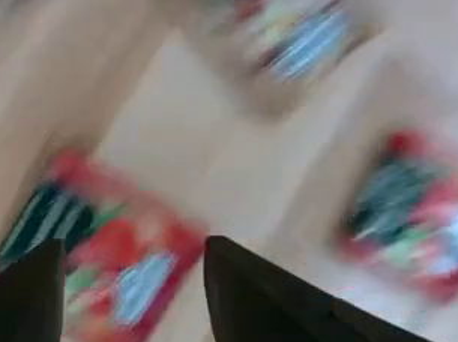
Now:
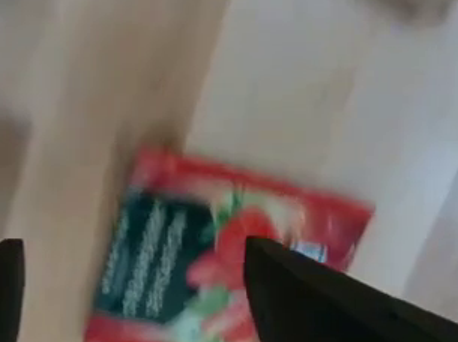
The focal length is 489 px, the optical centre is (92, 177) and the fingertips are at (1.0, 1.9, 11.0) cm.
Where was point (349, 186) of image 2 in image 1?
[202, 218]
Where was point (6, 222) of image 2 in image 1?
out of view
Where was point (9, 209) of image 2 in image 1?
out of view
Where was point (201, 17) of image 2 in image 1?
[125, 75]
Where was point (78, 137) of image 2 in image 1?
[19, 128]
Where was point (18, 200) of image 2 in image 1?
out of view
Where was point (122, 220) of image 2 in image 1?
[34, 198]
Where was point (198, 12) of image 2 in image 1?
[123, 72]
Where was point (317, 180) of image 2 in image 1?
[181, 208]
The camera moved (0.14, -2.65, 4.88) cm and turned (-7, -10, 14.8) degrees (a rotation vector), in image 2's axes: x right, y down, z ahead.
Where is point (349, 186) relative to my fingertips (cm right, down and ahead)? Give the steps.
In image 1: (202, 218)
Lens distortion: small
Without the rotation = (202, 218) rotated by (7, 10, -14.8) degrees = (295, 117)
Shift in y = 117 − 186 = -69 px
Pixels from centre = 117 − 177 = -60 px
Depth = (focal length × move down − pixels from centre × move ahead) / shift = (489 × (-2.65) − (-60) × 4.88) / (-69) = (-1295.85 − (-292.8)) / (-69) = -1003.05 / (-69) = 14.5 cm
Right of the camera = (x − centre x) × depth / focal length = (349 − 92) × 14.5 / 489 = 7.6 cm
Down from the camera = (y − centre y) × depth / focal length = (186 − 177) × 14.5 / 489 = 0.3 cm
Offset = (right, down, depth) − fingertips = (7.6, 0.3, 14.5) − (1.0, 1.9, 11.0) = (6.6, -1.6, 3.5) cm
Would the fingertips close on that exact spot? no
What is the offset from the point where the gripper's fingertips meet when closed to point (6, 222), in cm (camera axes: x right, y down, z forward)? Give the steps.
In image 1: out of view, so can't triangulate
Depth by eye ≈ 14.4 cm
Right of the camera = (x − centre x) × depth / focal length = (6 − 92) × 14.4 / 489 = -2.5 cm
Down from the camera = (y − centre y) × depth / focal length = (222 − 177) × 14.4 / 489 = 1.3 cm
Offset = (right, down, depth) − fingertips = (-2.5, 1.3, 14.4) − (1.0, 1.9, 11.0) = (-3.5, -0.6, 3.4) cm
Would the fingertips close on that exact spot? no
